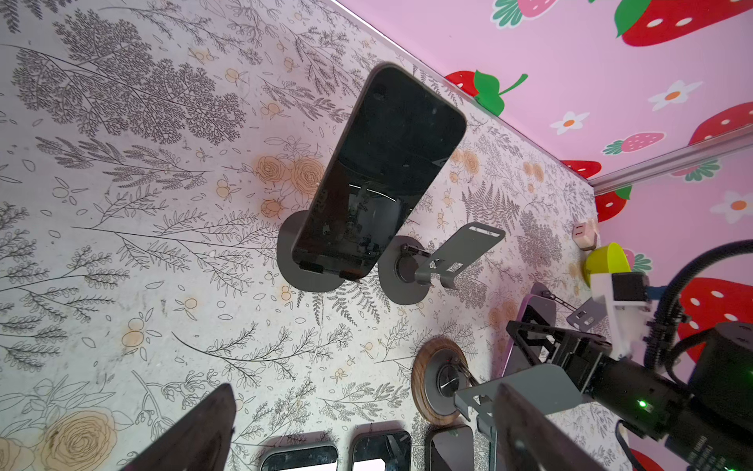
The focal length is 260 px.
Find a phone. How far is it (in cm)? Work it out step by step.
Pixel: (404, 133)
Endpoints: (304, 269), (428, 88)
Size in the image = √((428 − 304)² + (269 − 88)²) = 219 px
True size ≈ 14.8 cm
Distance = focal length × true size / size in the image = 260 × 14.8 / 219 = 17.6 cm
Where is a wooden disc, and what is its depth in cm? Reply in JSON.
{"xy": [437, 344], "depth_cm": 33.4}
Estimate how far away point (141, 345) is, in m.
0.203
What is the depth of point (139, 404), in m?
0.196
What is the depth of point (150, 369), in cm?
20.3
